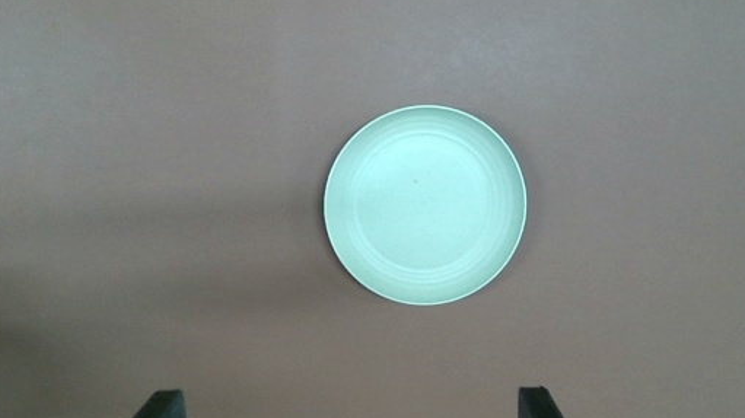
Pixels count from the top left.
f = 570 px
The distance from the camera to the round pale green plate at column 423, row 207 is 63.9 centimeters.
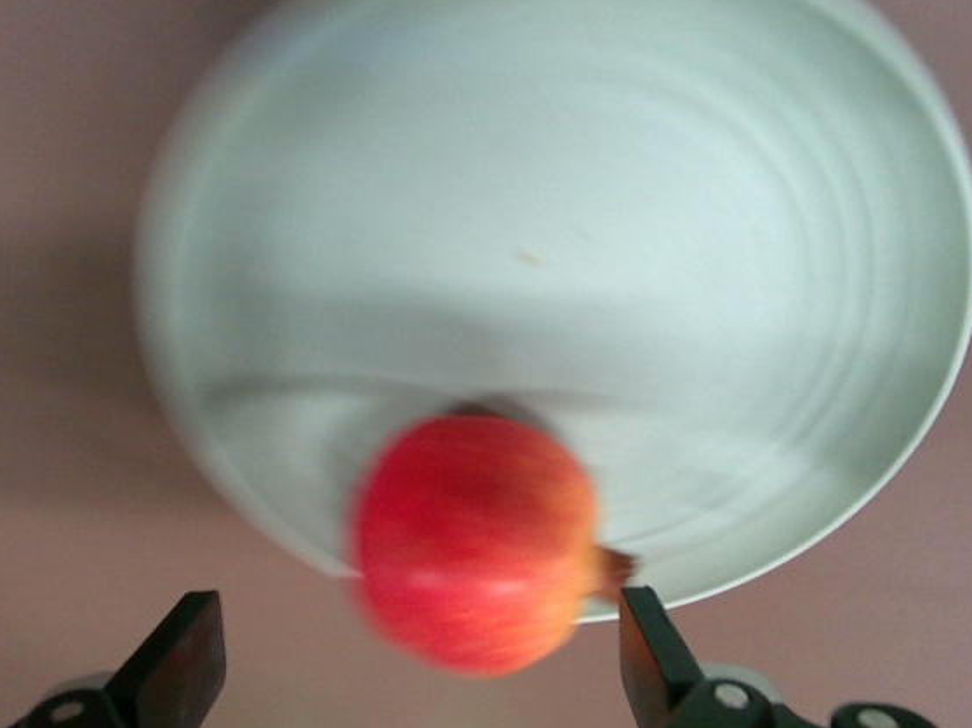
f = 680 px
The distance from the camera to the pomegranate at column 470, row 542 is 17.7 centimeters.
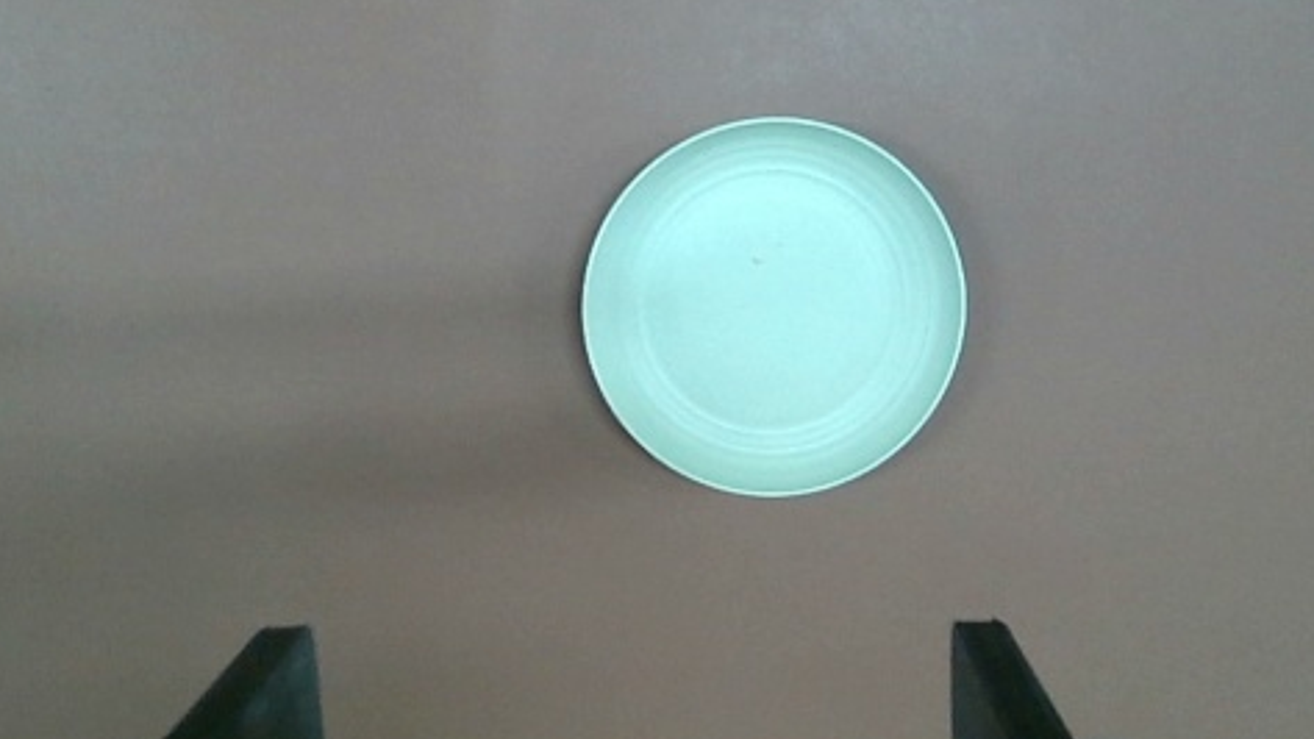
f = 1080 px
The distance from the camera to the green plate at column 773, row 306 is 64.4 centimeters.
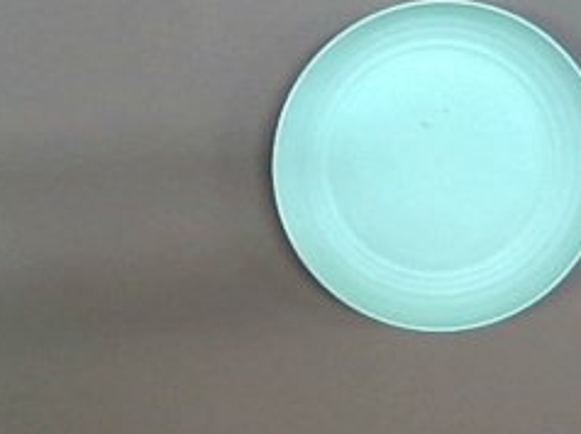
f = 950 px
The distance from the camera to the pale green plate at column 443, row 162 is 64.4 centimeters.
